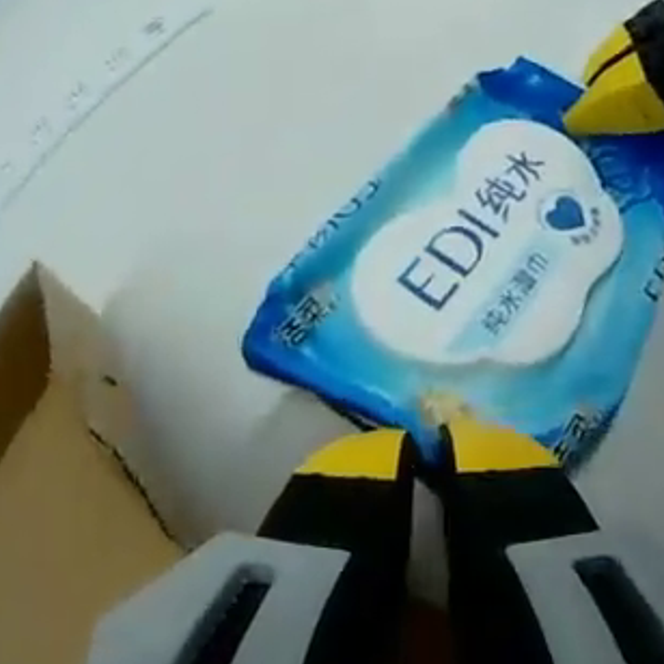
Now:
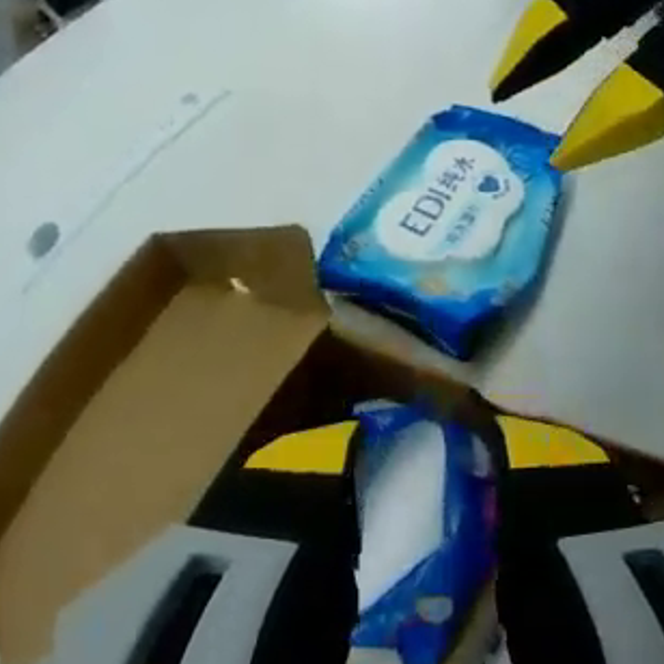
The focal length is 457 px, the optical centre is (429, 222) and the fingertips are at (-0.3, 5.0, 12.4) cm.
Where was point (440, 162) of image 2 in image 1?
[485, 161]
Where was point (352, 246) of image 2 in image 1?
[308, 310]
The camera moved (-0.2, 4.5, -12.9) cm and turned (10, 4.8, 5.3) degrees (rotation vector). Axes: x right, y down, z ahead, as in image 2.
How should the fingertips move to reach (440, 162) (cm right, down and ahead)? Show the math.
Match in image 1: (485, 161)
Lens distortion: small
With the camera's turn undone = (485, 161) rotated by (-10, -4.8, -5.3) degrees = (444, 238)
Disparity in y = 238 − 162 = 76 px
Pixels from centre = 238 − 222 = 16 px
Depth = (focal length × move down − pixels from centre × move ahead) / disparity = (457 × 4.5 − 16 × (-12.9)) / 76 = (2056.5 − (-206.4)) / 76 = 2262.9 / 76 = 29.8 cm
Right of the camera = (x − centre x) × depth / focal length = (440 − 429) × 29.8 / 457 = 0.7 cm
Down from the camera = (y − centre y) × depth / focal length = (162 − 222) × 29.8 / 457 = -3.9 cm
From the fingertips = (right, down, depth) − fingertips = (0.7, -3.9, 29.8) − (-0.3, 5.0, 12.4) = (1.0, -8.9, 17.4) cm
If I closed now, would that point be between the fingertips? no
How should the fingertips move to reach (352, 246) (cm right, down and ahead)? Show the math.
Match in image 1: (308, 310)
Lens distortion: small
With the camera's turn undone = (308, 310) rotated by (-10, -4.8, -5.3) degrees = (271, 414)
Disparity in y = 414 − 246 = 168 px
Pixels from centre = 414 − 222 = 192 px
Depth = (focal length × move down − pixels from centre × move ahead) / disparity = (457 × 4.5 − 192 × (-12.9)) / 168 = (2056.5 − (-2476.8)) / 168 = 4533.3 / 168 = 27.0 cm
Right of the camera = (x − centre x) × depth / focal length = (352 − 429) × 27.0 / 457 = -4.5 cm
Down from the camera = (y − centre y) × depth / focal length = (246 − 222) × 27.0 / 457 = 1.4 cm
From the fingertips = (right, down, depth) − fingertips = (-4.5, 1.4, 27.0) − (-0.3, 5.0, 12.4) = (-4.2, -3.6, 14.6) cm
If I closed now, would that point be between the fingertips? no
